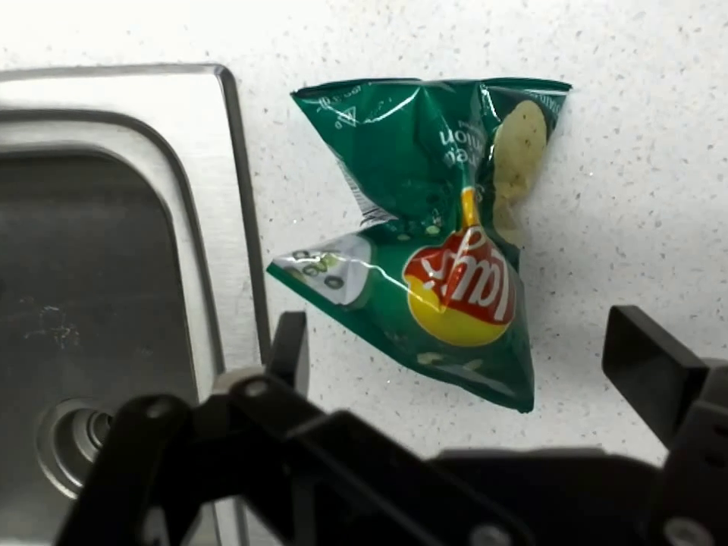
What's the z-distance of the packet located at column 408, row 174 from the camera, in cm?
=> 22.0 cm
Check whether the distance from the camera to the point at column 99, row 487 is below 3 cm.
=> no
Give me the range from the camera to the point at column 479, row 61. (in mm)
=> 264 mm
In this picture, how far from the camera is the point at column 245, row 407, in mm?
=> 106 mm
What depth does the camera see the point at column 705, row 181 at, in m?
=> 0.269 m
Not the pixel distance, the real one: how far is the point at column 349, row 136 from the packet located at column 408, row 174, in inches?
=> 1.1 in
